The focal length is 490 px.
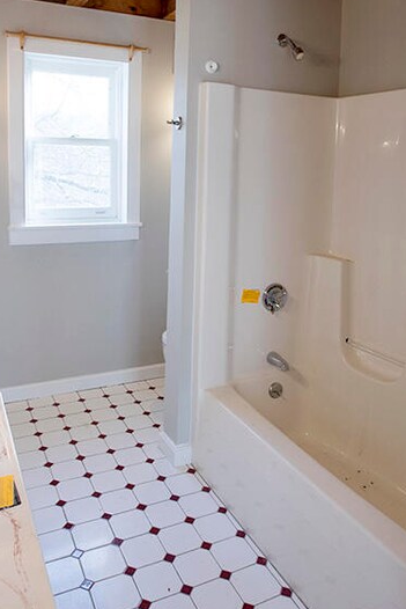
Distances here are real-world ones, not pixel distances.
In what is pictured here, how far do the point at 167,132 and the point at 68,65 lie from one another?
0.72 metres

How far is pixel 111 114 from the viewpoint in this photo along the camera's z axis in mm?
2946

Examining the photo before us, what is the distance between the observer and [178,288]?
2399 millimetres

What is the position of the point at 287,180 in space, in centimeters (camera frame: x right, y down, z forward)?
(41, -61, 232)

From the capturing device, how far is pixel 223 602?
73.1 inches

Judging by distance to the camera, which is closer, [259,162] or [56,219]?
[259,162]

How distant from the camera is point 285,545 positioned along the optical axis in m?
1.90

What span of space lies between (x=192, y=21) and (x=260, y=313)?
1.37 m

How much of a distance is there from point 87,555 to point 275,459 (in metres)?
0.80

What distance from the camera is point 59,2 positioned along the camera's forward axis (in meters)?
2.72

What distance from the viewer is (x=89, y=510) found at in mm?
2258

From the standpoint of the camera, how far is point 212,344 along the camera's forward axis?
2345 millimetres

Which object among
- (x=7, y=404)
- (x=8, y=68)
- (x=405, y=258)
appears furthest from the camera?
(x=7, y=404)

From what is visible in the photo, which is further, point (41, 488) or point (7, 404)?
point (7, 404)

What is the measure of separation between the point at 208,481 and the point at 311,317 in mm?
899

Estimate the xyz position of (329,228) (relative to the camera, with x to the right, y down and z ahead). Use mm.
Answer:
(646, -403, 2512)

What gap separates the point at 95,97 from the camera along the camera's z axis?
2.88 m

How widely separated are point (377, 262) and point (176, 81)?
4.13 feet

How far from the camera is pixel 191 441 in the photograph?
2557 millimetres

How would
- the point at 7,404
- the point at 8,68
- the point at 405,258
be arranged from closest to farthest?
1. the point at 405,258
2. the point at 8,68
3. the point at 7,404

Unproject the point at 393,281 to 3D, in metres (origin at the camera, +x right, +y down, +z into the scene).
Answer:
(0.85, -0.12, 2.23)

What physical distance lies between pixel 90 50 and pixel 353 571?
275 cm

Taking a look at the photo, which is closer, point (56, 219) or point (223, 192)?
point (223, 192)
